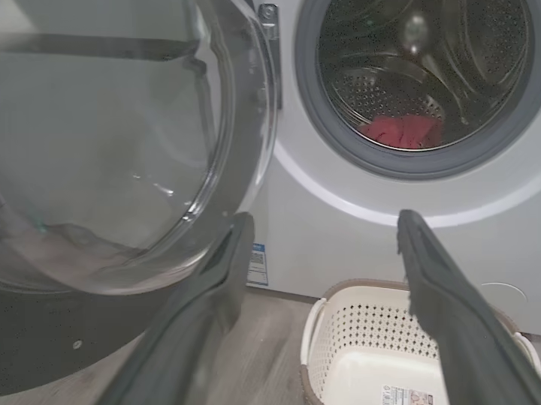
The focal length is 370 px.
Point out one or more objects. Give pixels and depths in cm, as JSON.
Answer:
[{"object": "clothes", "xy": [403, 131], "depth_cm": 51.6}, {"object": "washing machine door", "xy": [59, 106], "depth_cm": 27.3}]

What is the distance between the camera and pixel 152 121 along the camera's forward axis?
331mm

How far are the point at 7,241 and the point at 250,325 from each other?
53.9cm

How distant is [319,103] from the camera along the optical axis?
51.9 cm

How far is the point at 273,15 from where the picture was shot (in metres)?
0.46

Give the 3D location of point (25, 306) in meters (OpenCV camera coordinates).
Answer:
(-0.176, 0.075, 0.301)

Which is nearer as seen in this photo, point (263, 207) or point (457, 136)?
point (457, 136)

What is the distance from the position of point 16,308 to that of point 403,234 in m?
0.30

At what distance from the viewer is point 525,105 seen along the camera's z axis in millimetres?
416

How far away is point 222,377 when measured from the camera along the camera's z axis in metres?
0.66

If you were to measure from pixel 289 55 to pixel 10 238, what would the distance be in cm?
36.9

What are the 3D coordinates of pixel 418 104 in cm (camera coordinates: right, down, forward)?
(20.5, -13.8, 48.7)

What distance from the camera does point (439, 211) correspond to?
0.55 m

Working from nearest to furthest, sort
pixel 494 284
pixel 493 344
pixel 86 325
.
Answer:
pixel 493 344, pixel 86 325, pixel 494 284

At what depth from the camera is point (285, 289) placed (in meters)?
0.75

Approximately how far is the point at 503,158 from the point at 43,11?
0.52 meters

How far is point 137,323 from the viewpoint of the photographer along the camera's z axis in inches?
15.91

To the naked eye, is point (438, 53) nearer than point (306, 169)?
Yes
